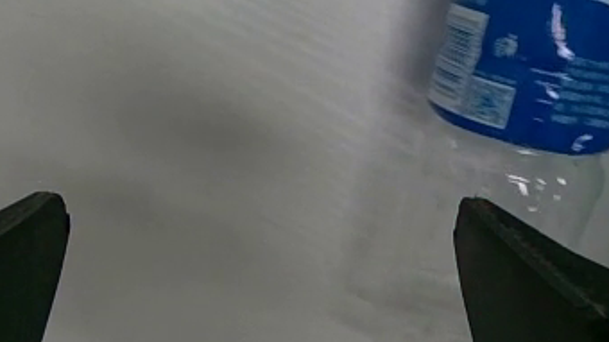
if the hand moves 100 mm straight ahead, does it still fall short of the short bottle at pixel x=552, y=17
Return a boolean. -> false
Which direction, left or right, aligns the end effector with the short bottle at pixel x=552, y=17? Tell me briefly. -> Right, judging by the image.
